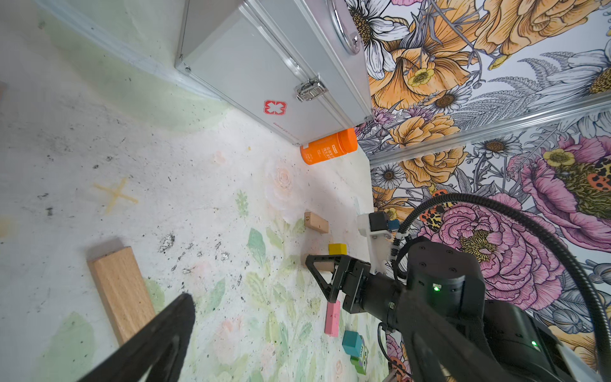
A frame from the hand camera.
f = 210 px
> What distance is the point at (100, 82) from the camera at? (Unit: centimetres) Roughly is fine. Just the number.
19
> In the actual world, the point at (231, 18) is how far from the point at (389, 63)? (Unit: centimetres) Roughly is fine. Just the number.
52
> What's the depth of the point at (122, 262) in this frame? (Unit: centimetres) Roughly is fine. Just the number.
17
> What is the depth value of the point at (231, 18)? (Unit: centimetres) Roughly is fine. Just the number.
20
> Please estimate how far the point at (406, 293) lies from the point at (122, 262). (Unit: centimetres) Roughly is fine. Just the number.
20
